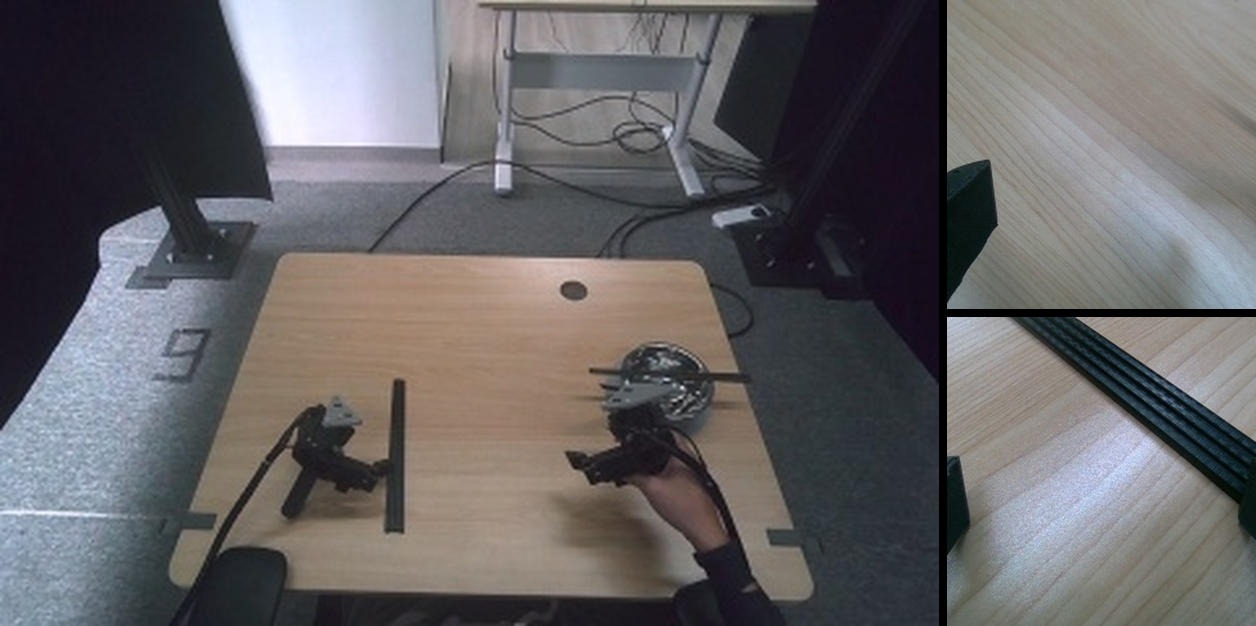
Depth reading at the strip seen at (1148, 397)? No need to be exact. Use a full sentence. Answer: In camera coordinates, the strip seen at (1148, 397) has a depth of 0.11 m.
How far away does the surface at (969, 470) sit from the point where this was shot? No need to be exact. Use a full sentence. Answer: Measured from the camera, the surface at (969, 470) is 0.10 m away.
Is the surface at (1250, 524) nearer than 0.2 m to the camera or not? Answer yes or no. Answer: yes
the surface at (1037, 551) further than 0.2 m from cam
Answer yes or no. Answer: no
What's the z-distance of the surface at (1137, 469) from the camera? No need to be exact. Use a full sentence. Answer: Looking through the camera, the surface at (1137, 469) is about 0.10 m away.
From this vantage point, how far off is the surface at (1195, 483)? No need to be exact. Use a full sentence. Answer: The scene depth at the surface at (1195, 483) is 0.10 m.
